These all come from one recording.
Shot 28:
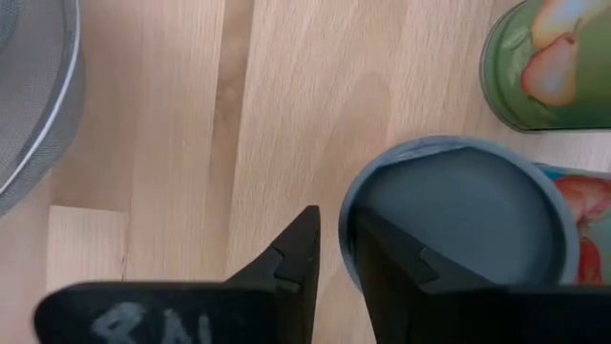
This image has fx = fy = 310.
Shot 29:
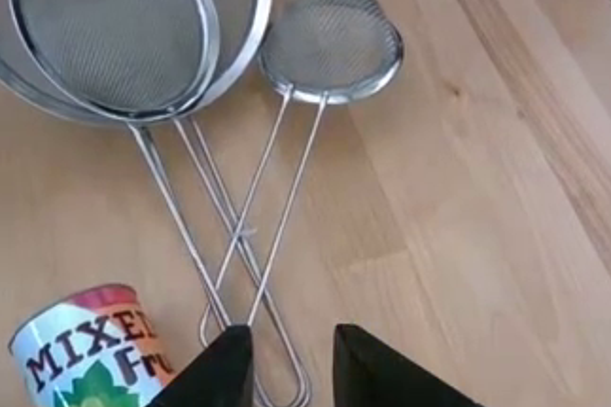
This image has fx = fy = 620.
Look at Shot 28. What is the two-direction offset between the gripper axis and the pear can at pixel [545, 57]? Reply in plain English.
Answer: The offset is 3.2 in to the right and 2.2 in up.
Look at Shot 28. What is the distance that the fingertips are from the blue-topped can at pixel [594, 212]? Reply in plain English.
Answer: Around 3.2 in, I'd say.
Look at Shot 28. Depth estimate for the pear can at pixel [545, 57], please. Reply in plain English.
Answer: Its depth is about 4.6 in.
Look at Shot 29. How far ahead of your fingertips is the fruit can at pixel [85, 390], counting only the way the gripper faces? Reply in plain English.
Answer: Approximately 4.7 in.
